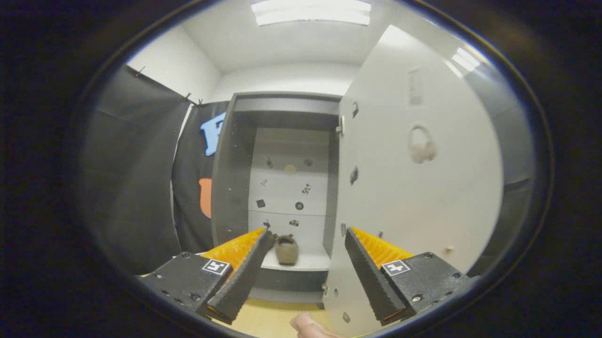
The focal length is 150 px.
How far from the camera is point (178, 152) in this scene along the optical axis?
84.6 centimetres

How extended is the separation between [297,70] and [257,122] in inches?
48.07

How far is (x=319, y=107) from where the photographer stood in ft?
1.466

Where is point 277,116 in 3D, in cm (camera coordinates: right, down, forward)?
(-9.9, -22.2, 50.4)

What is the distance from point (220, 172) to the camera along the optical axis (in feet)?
1.304

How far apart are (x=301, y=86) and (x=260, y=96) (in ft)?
3.284

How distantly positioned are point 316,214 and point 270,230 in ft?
0.722

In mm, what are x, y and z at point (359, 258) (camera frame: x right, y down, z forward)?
(43, 80, 94)

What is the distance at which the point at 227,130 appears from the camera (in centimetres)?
41.6

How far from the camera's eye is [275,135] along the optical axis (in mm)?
687

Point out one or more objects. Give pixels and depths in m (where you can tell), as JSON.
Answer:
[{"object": "cabinet door", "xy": [414, 188]}, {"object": "shoe cabinet", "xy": [277, 178], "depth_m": 0.654}, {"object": "lowest shelf", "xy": [301, 263], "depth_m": 0.413}]

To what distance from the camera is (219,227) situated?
36.9cm

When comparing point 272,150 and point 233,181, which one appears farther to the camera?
point 272,150

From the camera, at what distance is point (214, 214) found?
1.157 ft

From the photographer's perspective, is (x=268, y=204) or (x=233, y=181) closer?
(x=233, y=181)

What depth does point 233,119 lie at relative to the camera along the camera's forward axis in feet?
1.461

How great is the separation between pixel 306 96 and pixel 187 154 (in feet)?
3.210

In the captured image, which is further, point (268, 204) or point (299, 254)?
point (268, 204)
